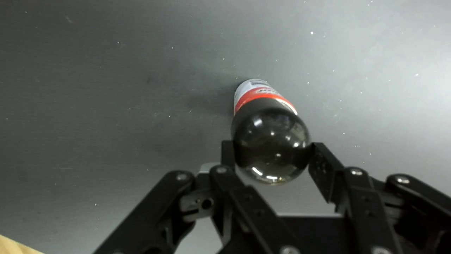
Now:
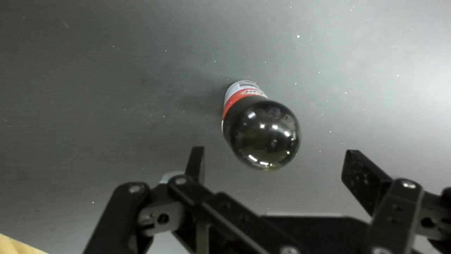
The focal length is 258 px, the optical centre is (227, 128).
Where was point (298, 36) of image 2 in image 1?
[311, 32]
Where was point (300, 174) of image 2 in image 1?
hidden
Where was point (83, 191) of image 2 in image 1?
[86, 192]
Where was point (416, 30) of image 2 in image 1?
[438, 26]
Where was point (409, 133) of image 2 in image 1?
[427, 136]
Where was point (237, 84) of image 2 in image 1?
[248, 82]
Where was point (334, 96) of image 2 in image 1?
[348, 96]
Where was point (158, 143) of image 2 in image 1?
[164, 144]
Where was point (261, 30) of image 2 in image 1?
[273, 26]
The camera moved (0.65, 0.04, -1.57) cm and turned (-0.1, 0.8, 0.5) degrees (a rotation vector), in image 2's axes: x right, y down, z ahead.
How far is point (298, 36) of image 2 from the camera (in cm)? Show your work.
Match in image 1: (311, 32)
Lens distortion: small
With the camera's turn undone = (311, 32) rotated by (0.1, -0.8, -0.5) degrees = (306, 31)
Parallax in x = 306 - 298 = 8 px, too small to triangulate
Depth ~ 33.3 cm
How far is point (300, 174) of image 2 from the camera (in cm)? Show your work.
Match in image 1: hidden, so can't triangulate
Depth ~ 39.2 cm
